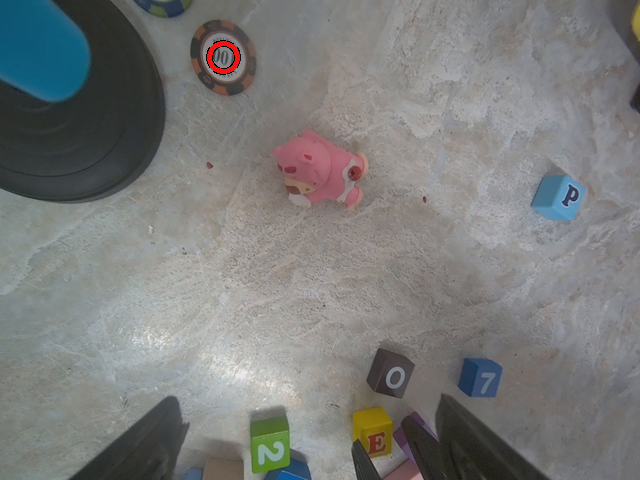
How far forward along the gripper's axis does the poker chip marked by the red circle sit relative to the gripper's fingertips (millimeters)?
138mm.
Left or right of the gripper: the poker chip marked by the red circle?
Left.
